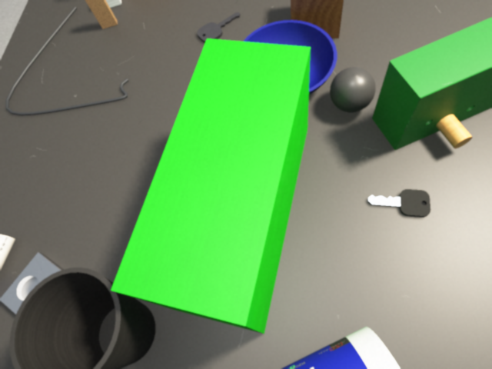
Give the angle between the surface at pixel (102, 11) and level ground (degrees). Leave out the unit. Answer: 90
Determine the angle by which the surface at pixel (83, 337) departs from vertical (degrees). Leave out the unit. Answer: 7
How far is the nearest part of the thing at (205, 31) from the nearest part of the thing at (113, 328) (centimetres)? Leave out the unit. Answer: 27.6
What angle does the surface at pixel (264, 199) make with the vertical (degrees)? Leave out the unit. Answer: 90
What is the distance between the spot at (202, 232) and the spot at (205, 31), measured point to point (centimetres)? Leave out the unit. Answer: 28.7
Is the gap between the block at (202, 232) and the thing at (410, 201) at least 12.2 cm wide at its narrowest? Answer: no
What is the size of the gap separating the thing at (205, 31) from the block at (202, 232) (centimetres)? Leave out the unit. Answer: 10.7
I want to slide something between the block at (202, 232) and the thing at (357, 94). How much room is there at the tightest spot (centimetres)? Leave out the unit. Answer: 2.9
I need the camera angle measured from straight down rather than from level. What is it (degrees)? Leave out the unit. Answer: 26
